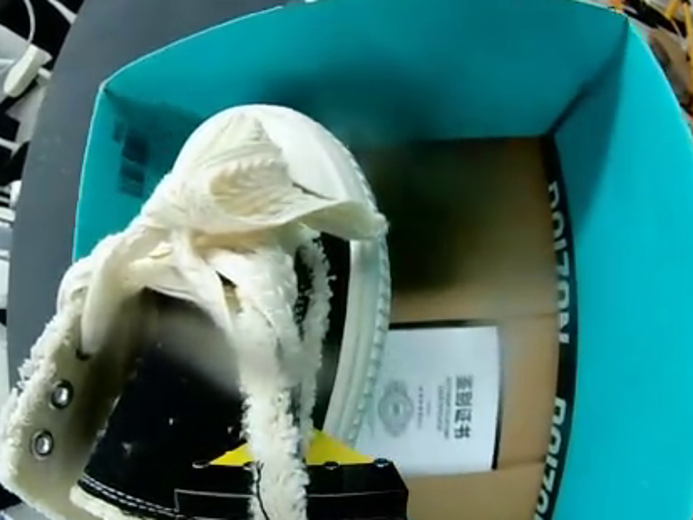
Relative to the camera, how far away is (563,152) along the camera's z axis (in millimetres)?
213

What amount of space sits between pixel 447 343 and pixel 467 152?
14.5 centimetres

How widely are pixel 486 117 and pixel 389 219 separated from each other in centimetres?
10.7

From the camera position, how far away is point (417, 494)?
222mm

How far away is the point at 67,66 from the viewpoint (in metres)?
0.394

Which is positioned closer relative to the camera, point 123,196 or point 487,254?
point 123,196

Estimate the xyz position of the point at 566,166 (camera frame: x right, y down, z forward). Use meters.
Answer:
(0.158, -0.070, 0.212)

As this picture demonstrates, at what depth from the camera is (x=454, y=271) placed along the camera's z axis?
0.248 m

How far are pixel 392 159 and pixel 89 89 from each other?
435 mm

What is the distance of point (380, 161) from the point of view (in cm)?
26.9

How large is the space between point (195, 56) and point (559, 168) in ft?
0.798

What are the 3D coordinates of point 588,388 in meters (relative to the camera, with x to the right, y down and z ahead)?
(0.158, 0.074, 0.176)

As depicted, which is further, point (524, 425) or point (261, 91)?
point (524, 425)

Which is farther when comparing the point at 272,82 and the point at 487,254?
the point at 487,254

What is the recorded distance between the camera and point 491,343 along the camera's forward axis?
23.6cm

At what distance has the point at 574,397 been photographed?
0.618 feet

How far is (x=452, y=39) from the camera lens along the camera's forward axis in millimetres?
148

